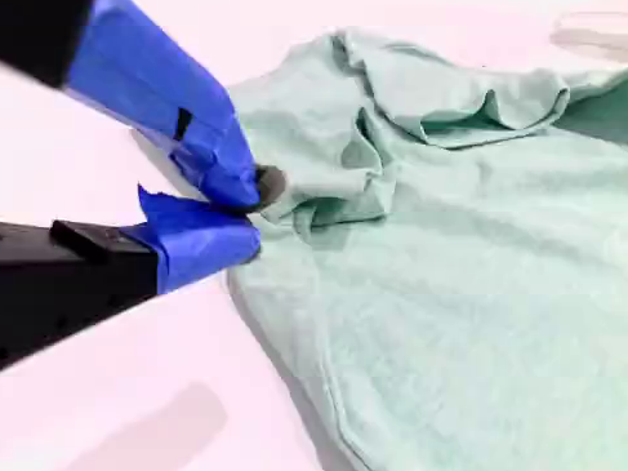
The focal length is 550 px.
Q: What's the z-distance of the surface at (x=124, y=394) from the camera in cm? Number only.
A: 16.2
Q: How far away does the surface at (x=38, y=180) sit from the point where this was shot in cm? Number only.
A: 25.0
Q: Depth of the surface at (x=217, y=297) from the viewer in cm? Number only.
A: 19.4
Q: Guess how far the surface at (x=258, y=469) is from the lens. [cm] Number only.
A: 14.5
Q: the camera and the surface at (x=270, y=367) more than 7 cm apart? Answer yes or no.
A: yes
